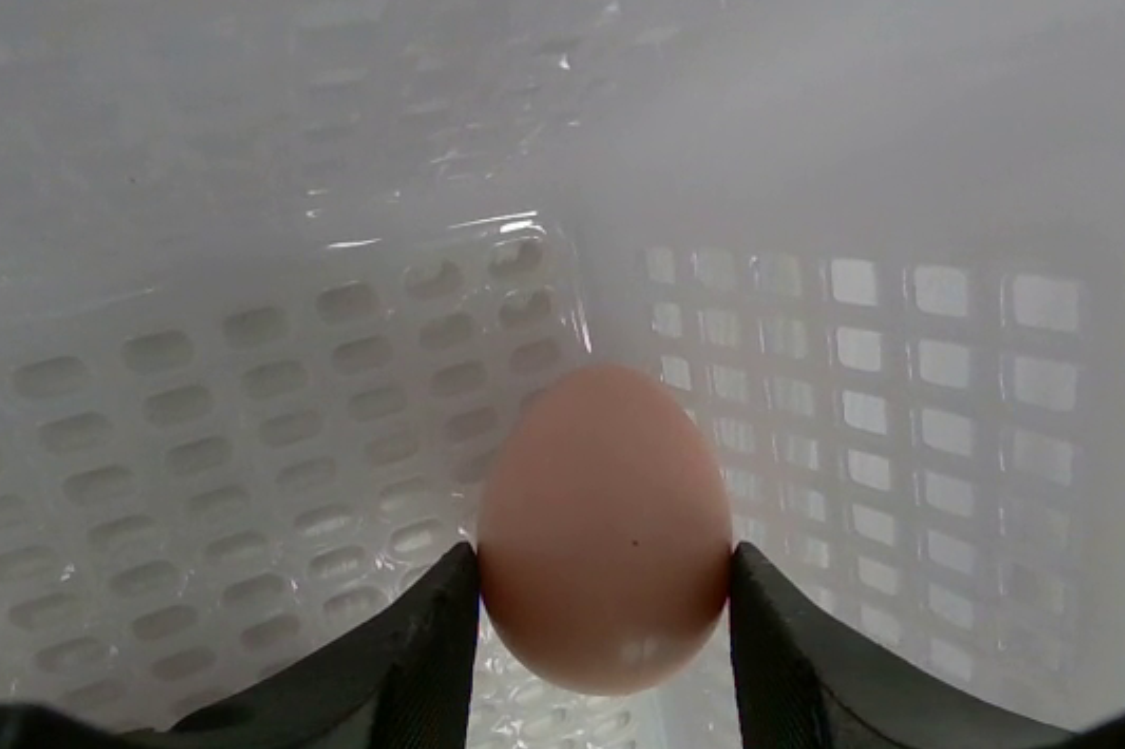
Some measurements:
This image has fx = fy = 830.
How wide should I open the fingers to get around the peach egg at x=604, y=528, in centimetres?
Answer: Roughly 4.3 cm.
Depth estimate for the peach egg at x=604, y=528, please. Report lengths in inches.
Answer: Roughly 5.1 in.
